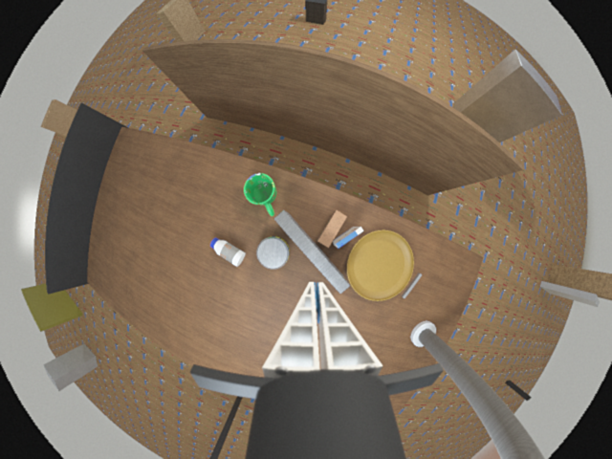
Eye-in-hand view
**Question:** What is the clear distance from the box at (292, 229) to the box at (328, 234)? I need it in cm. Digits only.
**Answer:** 1.0

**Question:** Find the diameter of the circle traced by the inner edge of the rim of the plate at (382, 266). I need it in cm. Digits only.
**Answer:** 19.5

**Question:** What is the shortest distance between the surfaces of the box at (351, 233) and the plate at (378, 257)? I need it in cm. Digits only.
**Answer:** 2.4

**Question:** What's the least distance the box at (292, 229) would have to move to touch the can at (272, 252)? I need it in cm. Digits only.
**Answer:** 2.7

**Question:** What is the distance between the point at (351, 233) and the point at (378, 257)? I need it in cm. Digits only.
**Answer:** 14.6

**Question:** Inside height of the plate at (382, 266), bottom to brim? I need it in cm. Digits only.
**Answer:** 1.7

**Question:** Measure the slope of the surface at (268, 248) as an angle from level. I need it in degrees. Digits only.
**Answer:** 0

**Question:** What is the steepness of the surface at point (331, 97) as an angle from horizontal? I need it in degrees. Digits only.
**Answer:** 90

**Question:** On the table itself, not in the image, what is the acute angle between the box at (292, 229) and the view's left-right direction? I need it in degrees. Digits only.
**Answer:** 49

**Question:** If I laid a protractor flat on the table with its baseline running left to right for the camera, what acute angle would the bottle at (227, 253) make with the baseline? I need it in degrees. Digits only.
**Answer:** 29

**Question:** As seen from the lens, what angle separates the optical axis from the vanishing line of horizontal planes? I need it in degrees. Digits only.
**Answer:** 89

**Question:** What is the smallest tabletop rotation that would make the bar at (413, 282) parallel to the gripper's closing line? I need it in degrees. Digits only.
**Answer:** 54

